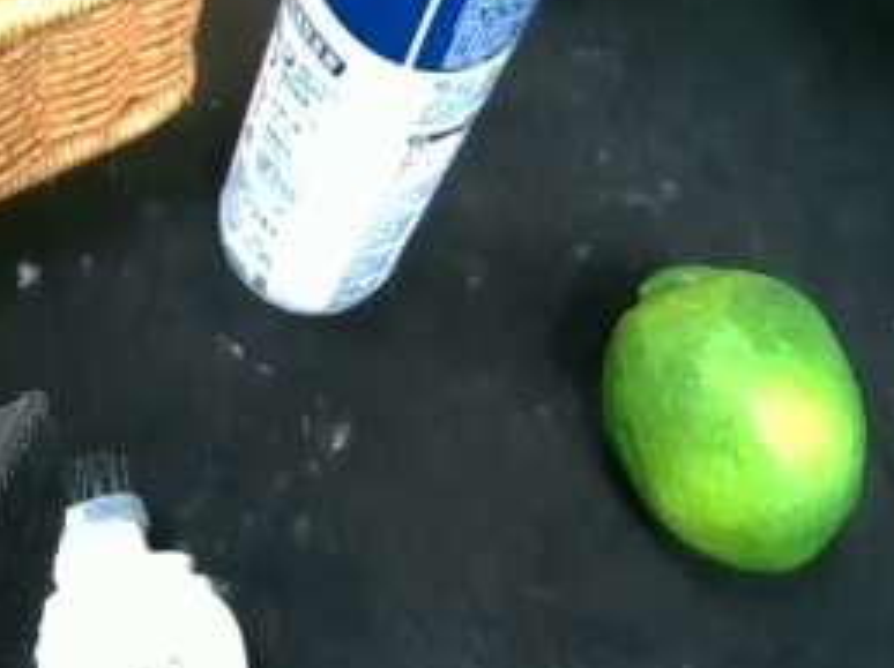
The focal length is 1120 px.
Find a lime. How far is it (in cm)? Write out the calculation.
Pixel: (732, 392)
Opposite edges: (734, 271), (734, 565)
Span in pixels = 565 − 271 = 294 px
True span ≈ 7.6 cm
Depth = focal length × true span / span in pixels = 1120 × 7.6 / 294 = 29.0 cm
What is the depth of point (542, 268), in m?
0.338
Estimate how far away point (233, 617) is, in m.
0.270
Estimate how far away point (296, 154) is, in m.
0.253
